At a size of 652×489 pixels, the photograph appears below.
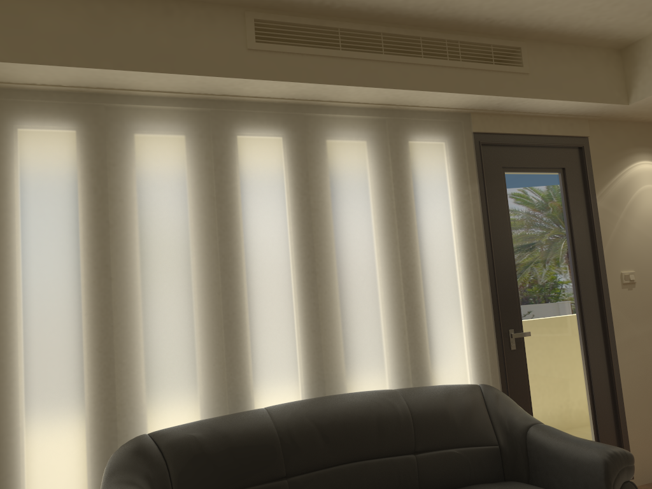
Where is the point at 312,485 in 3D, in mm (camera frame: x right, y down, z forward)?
(-64, 1118, 2621)

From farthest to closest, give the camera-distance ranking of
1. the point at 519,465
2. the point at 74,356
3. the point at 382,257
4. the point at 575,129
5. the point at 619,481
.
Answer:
the point at 575,129, the point at 382,257, the point at 519,465, the point at 74,356, the point at 619,481

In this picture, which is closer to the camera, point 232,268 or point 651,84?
point 232,268

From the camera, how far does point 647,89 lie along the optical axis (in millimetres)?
3758

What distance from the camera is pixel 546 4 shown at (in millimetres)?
3228

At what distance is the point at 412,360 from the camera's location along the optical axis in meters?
3.38

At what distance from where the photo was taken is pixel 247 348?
3.04 metres

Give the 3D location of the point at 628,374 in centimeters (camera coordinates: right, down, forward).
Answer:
(213, 91, 397)

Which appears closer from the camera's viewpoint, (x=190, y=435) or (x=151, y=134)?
(x=190, y=435)

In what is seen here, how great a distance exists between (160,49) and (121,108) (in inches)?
15.6

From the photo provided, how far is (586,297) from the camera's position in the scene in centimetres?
396

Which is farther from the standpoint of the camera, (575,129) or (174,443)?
(575,129)

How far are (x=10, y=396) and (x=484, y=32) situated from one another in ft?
10.8

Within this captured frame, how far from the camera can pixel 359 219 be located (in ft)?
11.1

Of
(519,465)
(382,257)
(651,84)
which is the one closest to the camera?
(519,465)

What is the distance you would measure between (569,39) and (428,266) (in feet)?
5.83

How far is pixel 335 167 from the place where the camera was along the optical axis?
337cm

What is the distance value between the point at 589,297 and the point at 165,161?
2.98 metres

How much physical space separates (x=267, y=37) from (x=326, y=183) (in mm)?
871

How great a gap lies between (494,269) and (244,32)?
2.12 meters

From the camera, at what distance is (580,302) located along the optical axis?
395 cm

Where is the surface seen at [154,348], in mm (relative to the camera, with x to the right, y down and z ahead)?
(-875, 531, 2880)

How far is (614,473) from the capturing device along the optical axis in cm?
251
